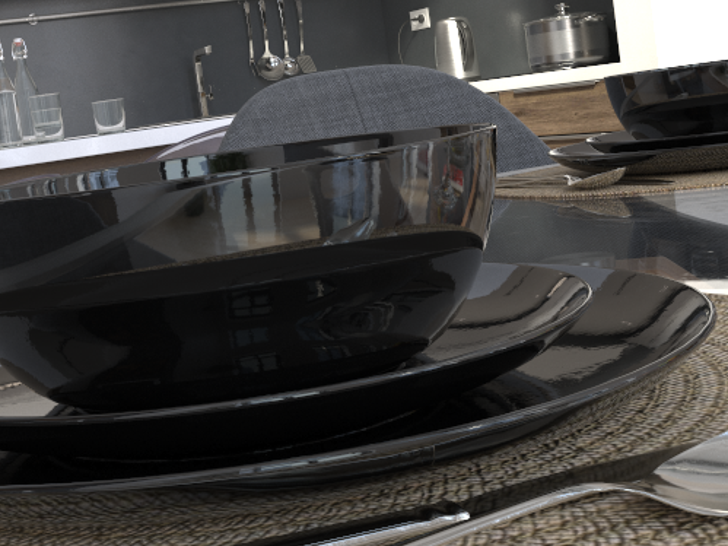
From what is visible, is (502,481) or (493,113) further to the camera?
(493,113)

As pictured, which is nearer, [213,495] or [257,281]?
[213,495]

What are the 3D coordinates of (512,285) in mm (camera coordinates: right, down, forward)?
(45, 4, 408)

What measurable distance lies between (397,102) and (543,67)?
3.18m

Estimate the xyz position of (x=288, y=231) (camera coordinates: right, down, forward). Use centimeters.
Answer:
(-2, -1, 29)

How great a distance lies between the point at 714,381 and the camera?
0.35 metres

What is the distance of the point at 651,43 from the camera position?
11.9 ft

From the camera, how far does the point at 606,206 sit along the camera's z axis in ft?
2.67

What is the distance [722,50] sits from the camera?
3728 millimetres

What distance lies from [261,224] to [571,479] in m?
0.08

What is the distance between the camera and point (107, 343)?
0.99 ft

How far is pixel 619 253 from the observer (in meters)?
0.61

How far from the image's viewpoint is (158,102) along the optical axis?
542cm

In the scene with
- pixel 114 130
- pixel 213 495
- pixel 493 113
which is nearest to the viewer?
pixel 213 495

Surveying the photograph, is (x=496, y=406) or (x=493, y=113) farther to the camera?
(x=493, y=113)

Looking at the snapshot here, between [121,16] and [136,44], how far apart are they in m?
0.13

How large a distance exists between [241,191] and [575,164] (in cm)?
71

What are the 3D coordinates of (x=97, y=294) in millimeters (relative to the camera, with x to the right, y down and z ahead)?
(-61, 5, 295)

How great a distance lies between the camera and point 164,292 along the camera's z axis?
29 cm

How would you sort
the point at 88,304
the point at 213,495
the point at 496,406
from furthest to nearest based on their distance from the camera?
the point at 496,406, the point at 88,304, the point at 213,495

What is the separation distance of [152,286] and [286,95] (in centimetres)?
112

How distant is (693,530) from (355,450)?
63 millimetres

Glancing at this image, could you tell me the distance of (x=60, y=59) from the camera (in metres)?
5.20
